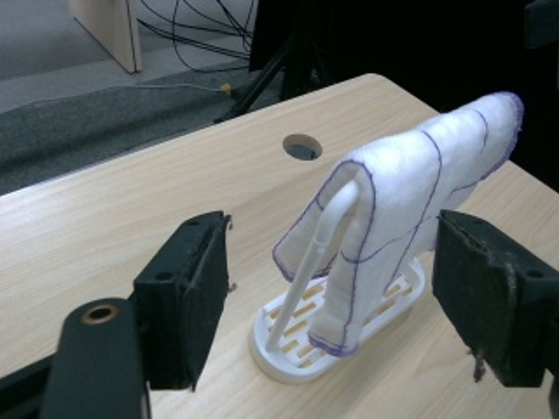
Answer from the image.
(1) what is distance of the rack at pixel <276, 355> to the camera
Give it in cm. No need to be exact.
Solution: It's about 26 centimeters away.
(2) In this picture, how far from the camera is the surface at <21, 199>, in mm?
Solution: It's roughly 347 millimeters from the lens.
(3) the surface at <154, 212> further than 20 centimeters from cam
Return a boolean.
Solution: True
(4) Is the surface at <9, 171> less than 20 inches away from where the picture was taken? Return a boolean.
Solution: False
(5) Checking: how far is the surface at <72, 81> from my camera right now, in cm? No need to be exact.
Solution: It's about 147 centimeters away.
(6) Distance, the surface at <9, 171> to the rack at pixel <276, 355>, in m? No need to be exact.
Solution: approx 1.20 meters
